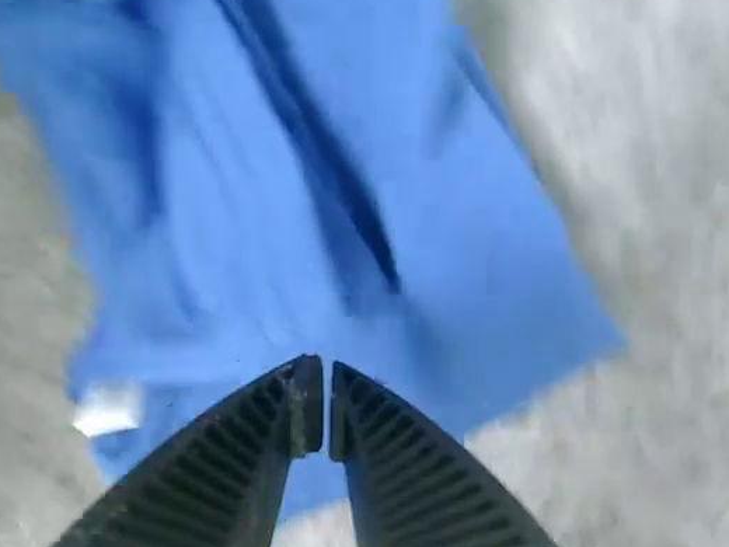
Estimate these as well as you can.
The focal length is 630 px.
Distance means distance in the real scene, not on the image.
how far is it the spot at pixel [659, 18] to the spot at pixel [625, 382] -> 11.0 cm
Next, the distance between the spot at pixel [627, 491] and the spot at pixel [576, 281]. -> 8.2 cm
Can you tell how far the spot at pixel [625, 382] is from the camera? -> 20.6 cm
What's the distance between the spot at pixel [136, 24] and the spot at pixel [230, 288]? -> 7.4 cm
